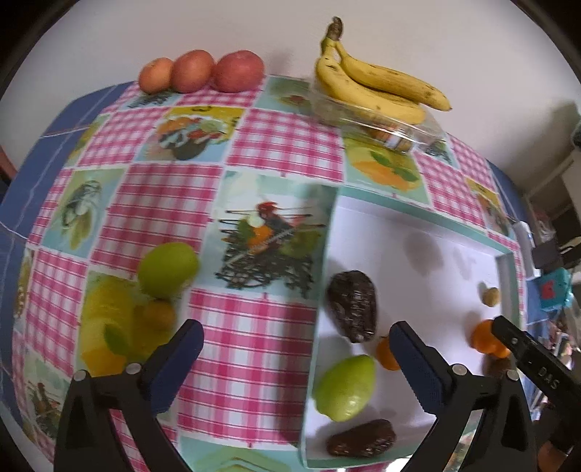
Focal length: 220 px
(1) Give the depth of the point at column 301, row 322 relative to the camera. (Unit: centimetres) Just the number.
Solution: 17.0
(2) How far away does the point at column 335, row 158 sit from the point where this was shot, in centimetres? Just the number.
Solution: 22.8
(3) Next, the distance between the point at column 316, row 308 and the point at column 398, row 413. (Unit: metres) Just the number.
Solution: 0.130
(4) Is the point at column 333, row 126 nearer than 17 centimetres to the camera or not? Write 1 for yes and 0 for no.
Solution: 0
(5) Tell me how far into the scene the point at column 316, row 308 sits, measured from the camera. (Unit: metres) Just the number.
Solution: 0.176
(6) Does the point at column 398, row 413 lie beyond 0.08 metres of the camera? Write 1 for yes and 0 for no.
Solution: 1
